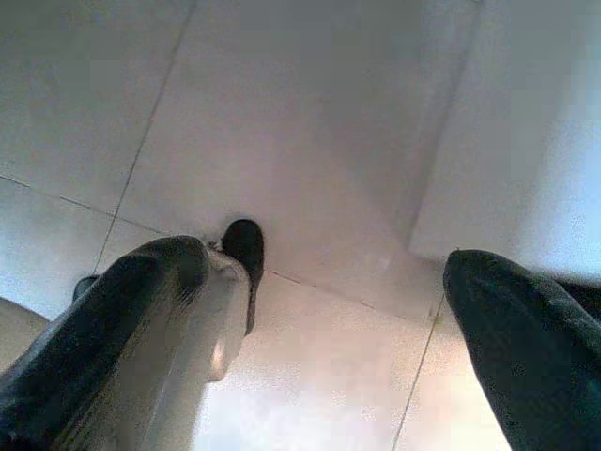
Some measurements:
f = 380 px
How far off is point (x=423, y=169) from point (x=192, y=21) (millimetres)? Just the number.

446

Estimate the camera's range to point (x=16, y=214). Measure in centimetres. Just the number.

61

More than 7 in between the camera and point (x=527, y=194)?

Yep.

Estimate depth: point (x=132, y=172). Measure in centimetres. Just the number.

61

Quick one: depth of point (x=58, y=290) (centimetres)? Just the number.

61

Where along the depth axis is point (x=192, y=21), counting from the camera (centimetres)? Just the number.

62

